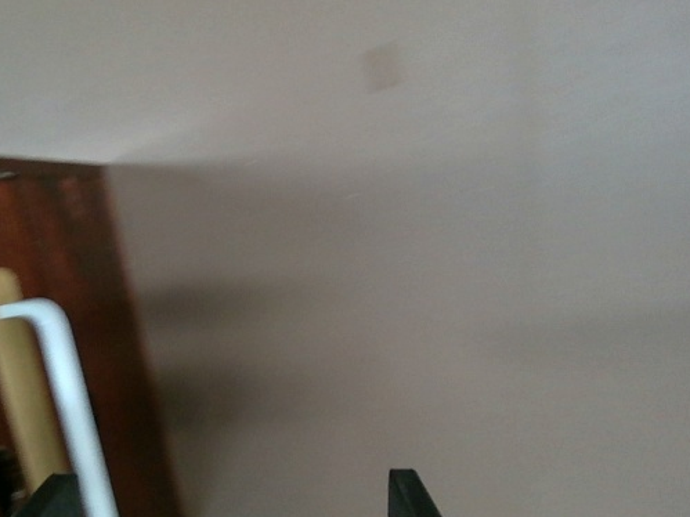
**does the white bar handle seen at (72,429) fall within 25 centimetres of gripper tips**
yes

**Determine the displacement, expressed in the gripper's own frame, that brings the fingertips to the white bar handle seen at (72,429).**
left: 9.8 centimetres, then down: 5.2 centimetres, then forward: 13.2 centimetres

